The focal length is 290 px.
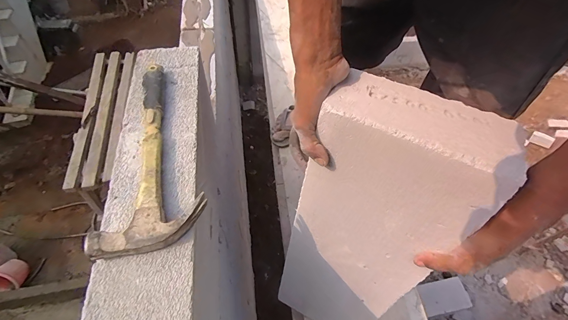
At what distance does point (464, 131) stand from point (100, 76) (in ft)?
7.619

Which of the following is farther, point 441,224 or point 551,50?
point 551,50

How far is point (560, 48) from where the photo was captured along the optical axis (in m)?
0.362

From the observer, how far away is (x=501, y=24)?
0.402 meters

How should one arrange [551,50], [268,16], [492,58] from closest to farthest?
[551,50] < [492,58] < [268,16]

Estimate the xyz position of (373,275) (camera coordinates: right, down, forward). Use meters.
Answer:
(0.139, 0.179, 0.458)

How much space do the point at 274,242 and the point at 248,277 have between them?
347mm

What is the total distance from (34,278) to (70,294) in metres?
0.318

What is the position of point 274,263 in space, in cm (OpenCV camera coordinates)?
(-7.5, 81.4, 232.3)

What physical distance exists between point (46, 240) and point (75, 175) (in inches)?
42.40

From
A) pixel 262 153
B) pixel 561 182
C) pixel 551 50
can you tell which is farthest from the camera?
pixel 262 153

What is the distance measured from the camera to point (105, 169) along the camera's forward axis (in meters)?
1.688

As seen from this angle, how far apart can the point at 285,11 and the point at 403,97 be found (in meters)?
1.168

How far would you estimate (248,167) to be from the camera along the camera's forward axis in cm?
267.7

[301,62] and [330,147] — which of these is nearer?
[301,62]

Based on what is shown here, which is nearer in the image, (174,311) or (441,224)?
(174,311)

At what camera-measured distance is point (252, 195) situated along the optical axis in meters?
2.579

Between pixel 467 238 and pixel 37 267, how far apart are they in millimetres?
2701

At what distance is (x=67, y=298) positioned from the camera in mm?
1924

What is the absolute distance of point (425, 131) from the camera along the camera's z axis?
0.960 feet

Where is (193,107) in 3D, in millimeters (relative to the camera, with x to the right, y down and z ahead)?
(-130, -75, 423)

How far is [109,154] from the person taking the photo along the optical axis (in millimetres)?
1747

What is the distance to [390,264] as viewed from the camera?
0.418 meters
